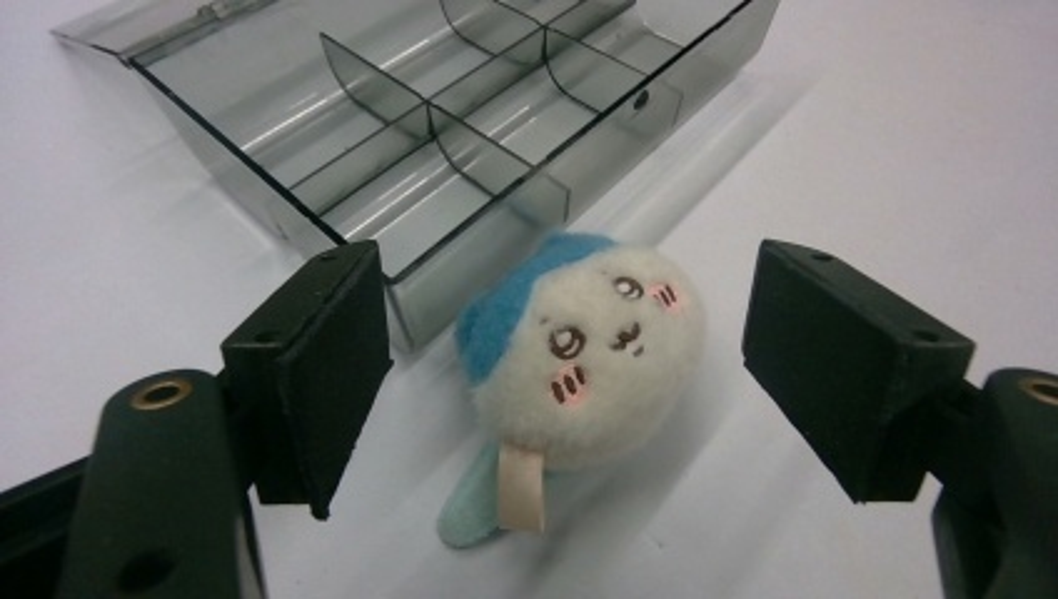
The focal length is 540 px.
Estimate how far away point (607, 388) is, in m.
0.117
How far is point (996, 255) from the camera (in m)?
0.174
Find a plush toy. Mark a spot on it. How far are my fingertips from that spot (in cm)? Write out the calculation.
Where the fingertips would meet: pixel (578, 330), depth ≈ 11.2 cm
Plush toy: pixel (577, 340), depth ≈ 12.0 cm
Ahead = object depth - fingertip depth = 12.0 - 11.2 = 0.8 cm
Right of the fingertips ≈ 0.1 cm
Down from the fingertips ≈ 0.3 cm
Distance = √(ahead² + right² + down²) = √(0.8² + 0.1² + 0.3²) = 0.9 cm
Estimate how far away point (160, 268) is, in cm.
17.4
